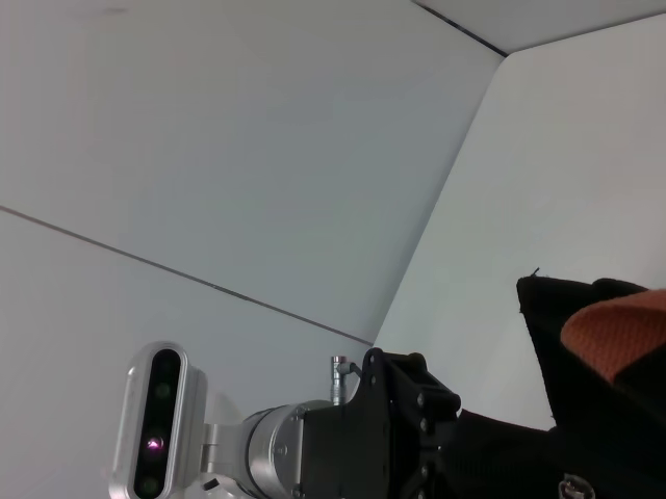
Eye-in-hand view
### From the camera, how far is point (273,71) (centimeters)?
Looks like 73.6 centimeters.

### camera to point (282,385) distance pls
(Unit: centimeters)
The depth is 80.9 centimeters.

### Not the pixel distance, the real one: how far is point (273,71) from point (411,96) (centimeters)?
Straight line: 17.7 centimeters.

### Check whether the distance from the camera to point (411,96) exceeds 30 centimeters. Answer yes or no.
Yes

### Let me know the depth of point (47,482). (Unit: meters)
About 0.738 meters from the camera.

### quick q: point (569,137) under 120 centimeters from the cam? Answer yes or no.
Yes

